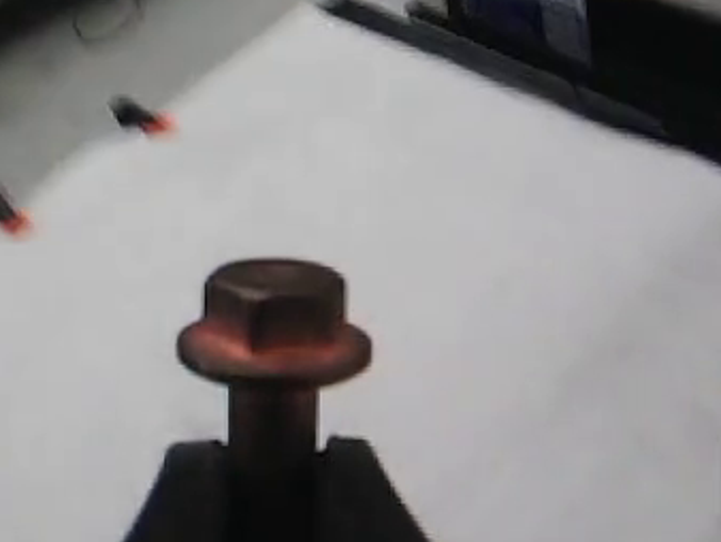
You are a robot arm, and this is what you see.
(1) Is pixel 133,513 located more distant from the camera compared to pixel 13,118?
Solution: no
(2) distance from pixel 13,118 to pixel 88,250? Give it in inches.
Solution: 66.6 in
(3) Estimate depth: pixel 498,530. Give it in inches.
Solution: 18.9 in
(4) Is pixel 577,75 or pixel 111,440 the nearer one?
Solution: pixel 111,440
(5) Checking: how far is pixel 378,133 from my camera right now? Give it in inches.
Solution: 27.6 in
(6) What distance is pixel 88,250 from the camera at? Give it in inches.
Solution: 26.3 in
(7) Work out how far pixel 111,440 is from pixel 378,133. Give it in inches.
Solution: 10.8 in
